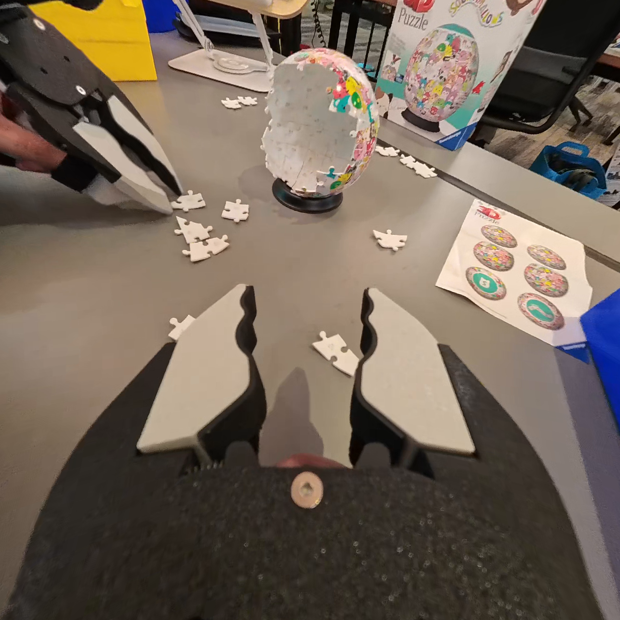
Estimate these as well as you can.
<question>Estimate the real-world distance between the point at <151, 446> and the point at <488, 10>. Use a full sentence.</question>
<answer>The straight-line distance between the point at <151, 446> and the point at <488, 10> is 59.2 centimetres.</answer>
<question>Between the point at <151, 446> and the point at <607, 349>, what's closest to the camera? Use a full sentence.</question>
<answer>Out of the point at <151, 446> and the point at <607, 349>, closest to the camera is the point at <151, 446>.</answer>
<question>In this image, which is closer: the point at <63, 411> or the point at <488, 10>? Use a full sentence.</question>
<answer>Between the point at <63, 411> and the point at <488, 10>, the lens is nearest to the point at <63, 411>.</answer>
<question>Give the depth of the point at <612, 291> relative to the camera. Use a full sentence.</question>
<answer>In camera coordinates, the point at <612, 291> has a depth of 29.9 centimetres.</answer>
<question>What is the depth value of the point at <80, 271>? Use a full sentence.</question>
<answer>In this image, the depth of the point at <80, 271> is roughly 22.5 centimetres.</answer>
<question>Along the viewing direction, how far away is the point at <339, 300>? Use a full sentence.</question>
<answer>The z-distance from the camera to the point at <339, 300> is 24.3 centimetres.</answer>
